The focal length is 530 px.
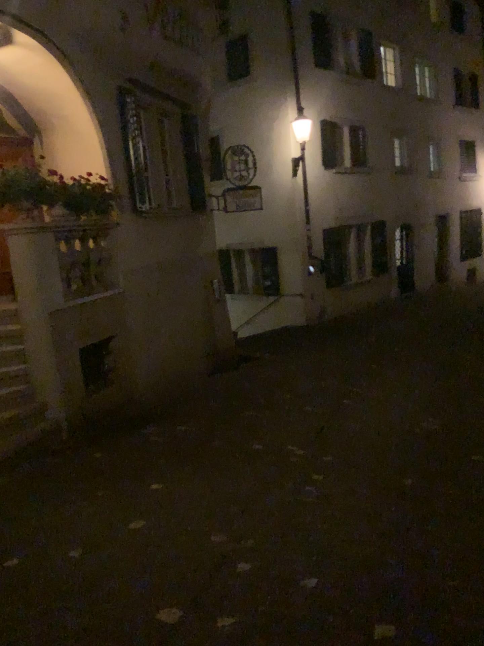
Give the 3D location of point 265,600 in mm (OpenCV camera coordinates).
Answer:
(122, 1457, 2729)

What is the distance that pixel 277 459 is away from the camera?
486cm

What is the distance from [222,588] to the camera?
2.87 metres

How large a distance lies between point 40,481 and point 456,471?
338cm

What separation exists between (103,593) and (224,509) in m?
1.18

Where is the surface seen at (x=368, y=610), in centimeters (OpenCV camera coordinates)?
(62, 143, 258)

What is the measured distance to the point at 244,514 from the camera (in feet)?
12.4

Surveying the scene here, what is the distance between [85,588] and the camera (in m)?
2.91

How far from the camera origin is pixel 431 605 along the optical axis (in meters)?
2.60

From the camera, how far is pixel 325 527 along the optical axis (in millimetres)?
3482

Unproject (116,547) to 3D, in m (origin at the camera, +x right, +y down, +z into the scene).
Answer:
(-0.78, 1.45, 3.34)

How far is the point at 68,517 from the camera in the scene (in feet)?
12.3

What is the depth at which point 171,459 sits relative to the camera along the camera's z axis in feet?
16.1

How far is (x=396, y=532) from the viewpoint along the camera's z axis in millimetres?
3348
